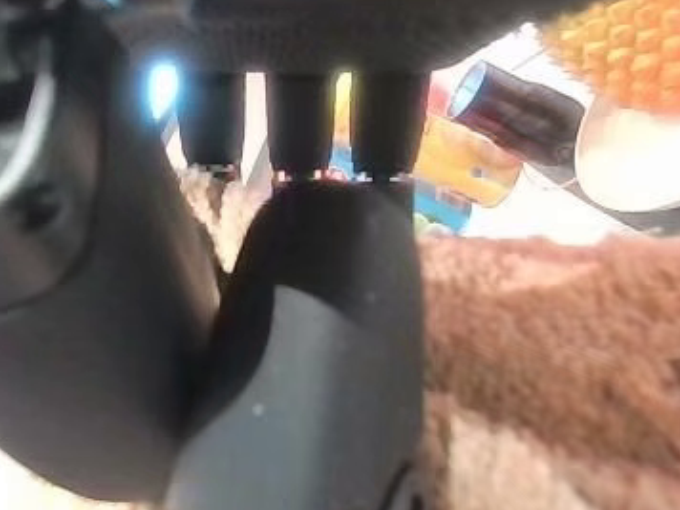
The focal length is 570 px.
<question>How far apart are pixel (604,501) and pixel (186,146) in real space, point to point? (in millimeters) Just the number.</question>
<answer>101</answer>
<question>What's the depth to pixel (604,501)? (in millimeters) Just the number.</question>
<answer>86</answer>
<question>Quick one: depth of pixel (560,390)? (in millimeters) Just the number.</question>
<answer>91</answer>
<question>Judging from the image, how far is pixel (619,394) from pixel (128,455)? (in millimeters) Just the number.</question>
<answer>67</answer>
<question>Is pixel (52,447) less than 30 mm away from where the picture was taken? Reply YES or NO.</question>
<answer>NO</answer>
